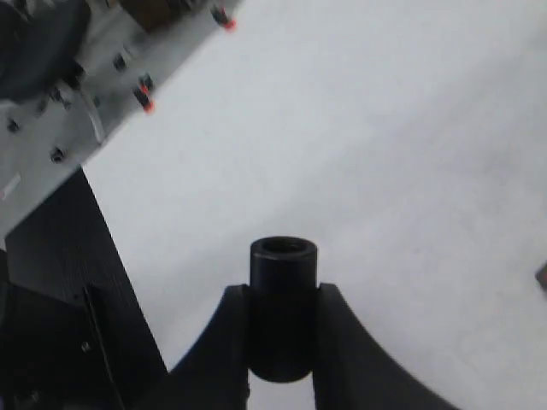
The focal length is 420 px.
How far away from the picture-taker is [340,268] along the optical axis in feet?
1.16

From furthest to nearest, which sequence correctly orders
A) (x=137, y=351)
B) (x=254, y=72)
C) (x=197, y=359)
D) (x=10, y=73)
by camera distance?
1. (x=10, y=73)
2. (x=254, y=72)
3. (x=137, y=351)
4. (x=197, y=359)

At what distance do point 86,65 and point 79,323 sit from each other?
225.0 cm

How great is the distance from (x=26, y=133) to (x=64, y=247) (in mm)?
1903

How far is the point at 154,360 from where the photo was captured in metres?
0.40

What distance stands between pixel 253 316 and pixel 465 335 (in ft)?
0.77

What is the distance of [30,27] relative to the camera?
5.895ft

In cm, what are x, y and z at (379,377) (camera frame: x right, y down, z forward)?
(1.7, 3.3, 7.3)

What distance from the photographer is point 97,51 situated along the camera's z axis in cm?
236.4

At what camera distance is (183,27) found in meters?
2.08

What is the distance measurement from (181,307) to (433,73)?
13.10 inches

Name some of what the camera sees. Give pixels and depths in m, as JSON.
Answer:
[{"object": "black sleeve", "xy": [284, 282], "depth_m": 0.104}]

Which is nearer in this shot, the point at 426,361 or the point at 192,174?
the point at 426,361

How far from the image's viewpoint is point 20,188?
6.217 ft

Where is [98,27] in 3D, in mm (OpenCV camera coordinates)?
(-1087, -949, 2515)

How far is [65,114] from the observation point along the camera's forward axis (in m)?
2.02

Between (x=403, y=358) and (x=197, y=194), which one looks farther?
(x=197, y=194)

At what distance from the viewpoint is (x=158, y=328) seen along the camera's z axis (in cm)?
41.2
